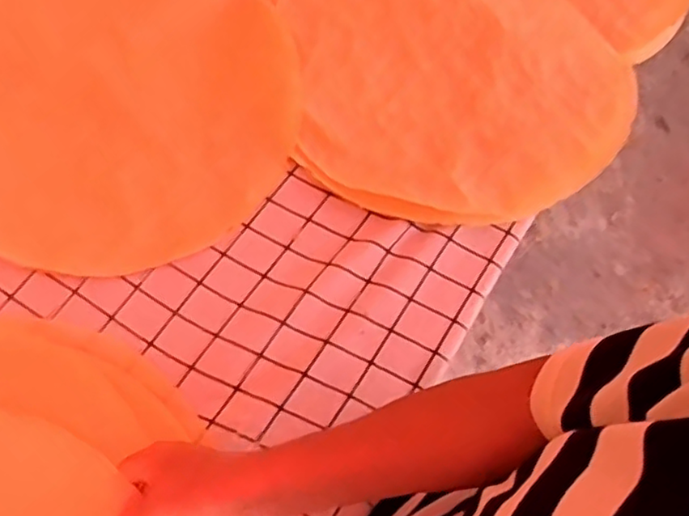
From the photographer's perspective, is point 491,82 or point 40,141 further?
point 491,82

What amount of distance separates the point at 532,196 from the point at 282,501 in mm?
358

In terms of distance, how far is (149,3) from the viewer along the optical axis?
0.623 m

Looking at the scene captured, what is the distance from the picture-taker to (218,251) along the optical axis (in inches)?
22.03

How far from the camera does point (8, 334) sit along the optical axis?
49.5cm

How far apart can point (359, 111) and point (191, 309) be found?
0.812 ft

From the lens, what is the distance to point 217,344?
52.7 cm

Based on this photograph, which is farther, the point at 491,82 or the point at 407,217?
the point at 491,82

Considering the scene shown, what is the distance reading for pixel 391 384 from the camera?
0.526 metres

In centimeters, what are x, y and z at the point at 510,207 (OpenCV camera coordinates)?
(14.9, -4.4, 59.2)

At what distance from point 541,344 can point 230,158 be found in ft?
3.282

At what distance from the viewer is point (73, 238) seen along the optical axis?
0.547 metres

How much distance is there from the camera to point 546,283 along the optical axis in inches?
56.59

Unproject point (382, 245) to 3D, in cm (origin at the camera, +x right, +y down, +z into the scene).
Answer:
(3.3, -1.0, 57.7)

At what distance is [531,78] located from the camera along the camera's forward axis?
64.7cm

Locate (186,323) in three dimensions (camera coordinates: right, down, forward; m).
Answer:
(-0.136, 0.057, 0.531)

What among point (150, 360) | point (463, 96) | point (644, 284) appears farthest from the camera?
point (644, 284)

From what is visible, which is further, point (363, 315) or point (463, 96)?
point (463, 96)

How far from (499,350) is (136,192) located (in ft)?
3.264

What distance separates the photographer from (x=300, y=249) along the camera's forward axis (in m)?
0.568

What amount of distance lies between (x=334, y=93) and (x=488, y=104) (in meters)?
0.148

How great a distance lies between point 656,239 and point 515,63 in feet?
3.394

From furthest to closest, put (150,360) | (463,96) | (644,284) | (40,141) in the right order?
(644,284) > (463,96) > (40,141) > (150,360)
